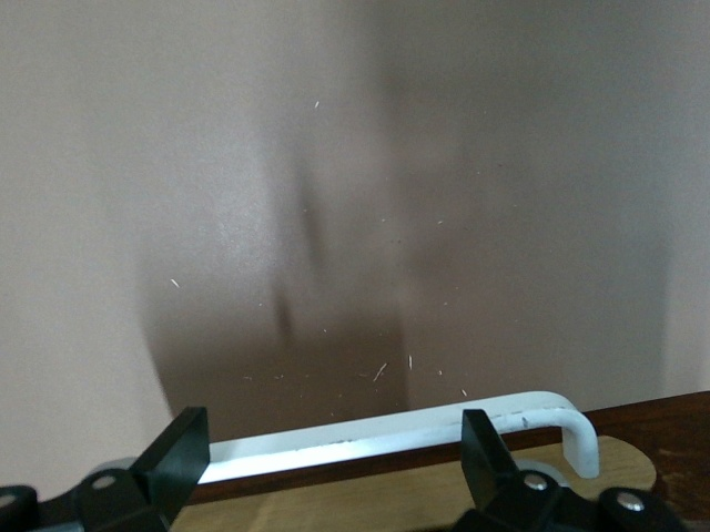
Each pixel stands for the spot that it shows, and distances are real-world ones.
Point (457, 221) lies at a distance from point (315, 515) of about 0.182 m.
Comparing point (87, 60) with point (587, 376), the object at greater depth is point (587, 376).
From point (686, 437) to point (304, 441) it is 0.207 m.
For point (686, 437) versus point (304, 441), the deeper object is point (686, 437).
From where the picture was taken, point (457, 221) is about 0.272 m away.
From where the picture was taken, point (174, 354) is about 0.289 m away.
